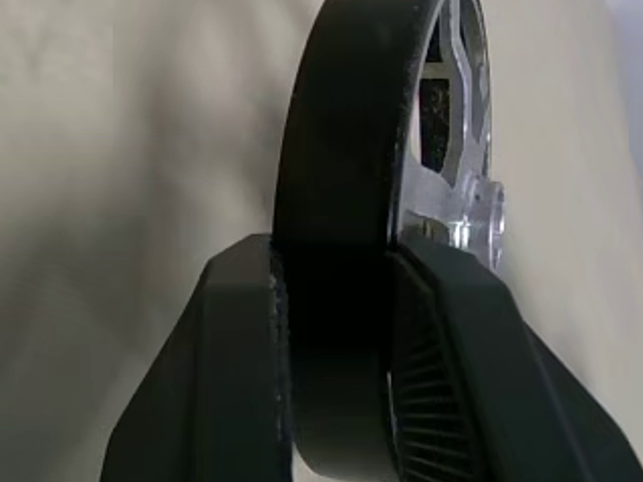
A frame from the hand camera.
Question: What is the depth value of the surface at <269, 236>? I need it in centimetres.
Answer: 9.8 centimetres

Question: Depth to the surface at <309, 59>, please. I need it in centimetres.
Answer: 10.6 centimetres

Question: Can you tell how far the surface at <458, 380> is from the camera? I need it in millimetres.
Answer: 69 millimetres

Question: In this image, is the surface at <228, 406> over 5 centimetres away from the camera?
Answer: Yes

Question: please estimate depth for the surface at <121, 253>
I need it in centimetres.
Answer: 11.2 centimetres

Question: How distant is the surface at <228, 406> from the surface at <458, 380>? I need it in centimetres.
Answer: 1.9 centimetres

